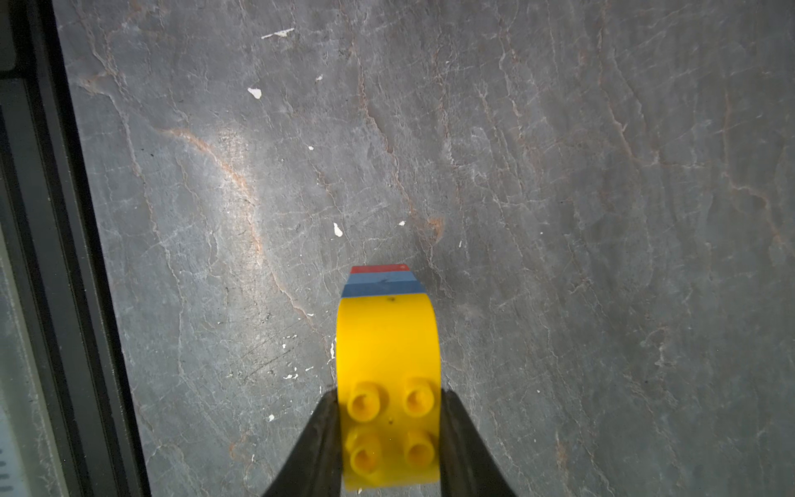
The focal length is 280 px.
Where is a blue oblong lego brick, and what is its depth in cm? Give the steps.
Position in the image: (398, 287)
Opposite edges: (343, 291), (422, 286)
Size in the image = √((422 - 343)² + (291 - 286)²) = 79 px
Actual size ≈ 3.1 cm
Distance = focal length · actual size / size in the image = 280 · 3.1 / 79 = 11.0 cm
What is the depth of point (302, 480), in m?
0.060
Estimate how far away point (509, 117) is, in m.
0.229
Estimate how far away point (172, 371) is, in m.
0.236
